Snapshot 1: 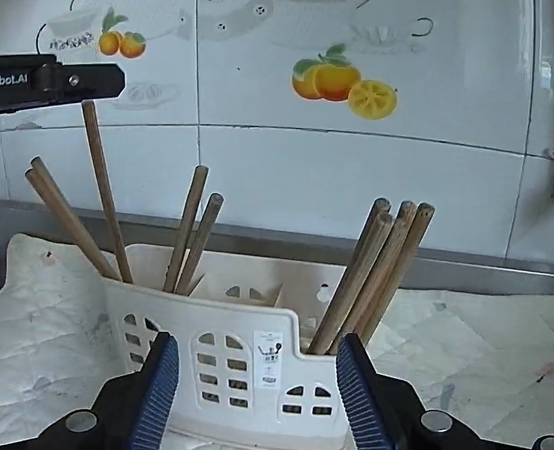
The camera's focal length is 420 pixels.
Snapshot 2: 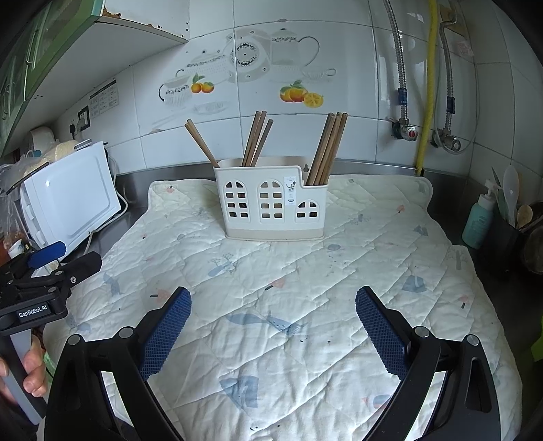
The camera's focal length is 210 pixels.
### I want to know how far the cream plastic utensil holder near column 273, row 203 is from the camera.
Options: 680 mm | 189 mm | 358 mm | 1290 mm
358 mm

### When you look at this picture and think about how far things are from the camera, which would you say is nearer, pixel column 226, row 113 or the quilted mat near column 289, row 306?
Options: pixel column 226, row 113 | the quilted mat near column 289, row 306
the quilted mat near column 289, row 306

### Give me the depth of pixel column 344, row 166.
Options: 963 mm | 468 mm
468 mm

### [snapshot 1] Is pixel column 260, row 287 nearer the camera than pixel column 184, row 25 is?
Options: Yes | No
Yes

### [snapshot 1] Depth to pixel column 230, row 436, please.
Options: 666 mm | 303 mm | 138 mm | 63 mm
303 mm

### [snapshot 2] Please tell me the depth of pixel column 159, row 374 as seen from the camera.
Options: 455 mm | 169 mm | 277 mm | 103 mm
169 mm

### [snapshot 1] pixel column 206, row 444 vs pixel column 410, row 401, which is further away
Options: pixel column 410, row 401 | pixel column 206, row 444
pixel column 206, row 444

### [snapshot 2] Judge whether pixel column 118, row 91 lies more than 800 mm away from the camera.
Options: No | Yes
No

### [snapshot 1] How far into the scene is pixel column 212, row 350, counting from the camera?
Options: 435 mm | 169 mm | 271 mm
271 mm

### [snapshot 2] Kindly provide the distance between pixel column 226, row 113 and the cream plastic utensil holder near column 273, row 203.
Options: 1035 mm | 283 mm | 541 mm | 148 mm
283 mm

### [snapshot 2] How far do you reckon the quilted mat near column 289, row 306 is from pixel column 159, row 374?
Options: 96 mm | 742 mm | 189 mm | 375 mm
189 mm

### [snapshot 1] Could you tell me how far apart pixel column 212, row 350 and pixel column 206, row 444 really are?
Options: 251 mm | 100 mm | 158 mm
100 mm

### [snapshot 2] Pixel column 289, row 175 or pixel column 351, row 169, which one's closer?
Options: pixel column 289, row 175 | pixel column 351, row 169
pixel column 289, row 175

